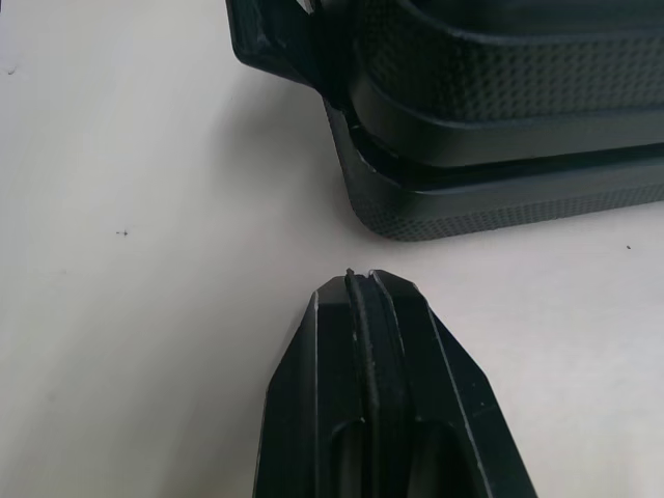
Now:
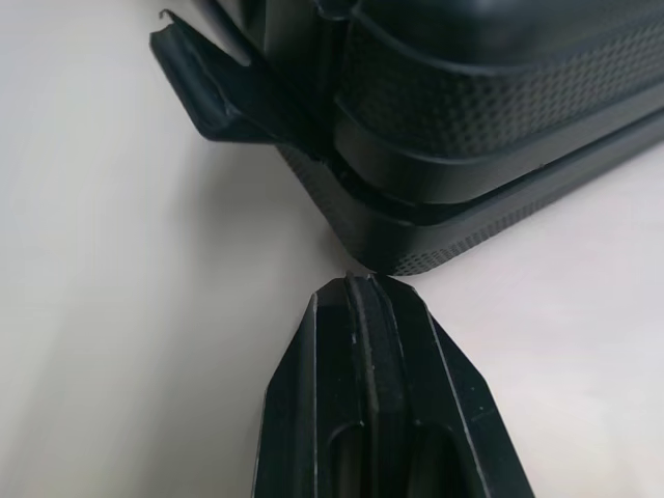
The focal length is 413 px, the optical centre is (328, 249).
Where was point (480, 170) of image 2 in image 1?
on the gripper
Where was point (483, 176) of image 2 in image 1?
on the gripper
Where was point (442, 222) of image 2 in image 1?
on the gripper
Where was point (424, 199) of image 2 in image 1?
on the gripper
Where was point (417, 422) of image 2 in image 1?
on the gripper
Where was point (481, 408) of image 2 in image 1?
on the gripper
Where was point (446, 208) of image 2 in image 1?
on the gripper
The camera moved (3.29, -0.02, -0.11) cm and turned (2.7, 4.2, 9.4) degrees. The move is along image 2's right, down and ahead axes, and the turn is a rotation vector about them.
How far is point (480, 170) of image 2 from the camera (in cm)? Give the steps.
Same point in image 1: it moves with the camera, so can't triangulate
Depth by eye ≈ 6.2 cm
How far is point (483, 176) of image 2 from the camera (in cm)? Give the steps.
Same point in image 1: it moves with the camera, so can't triangulate
Depth by eye ≈ 6.4 cm
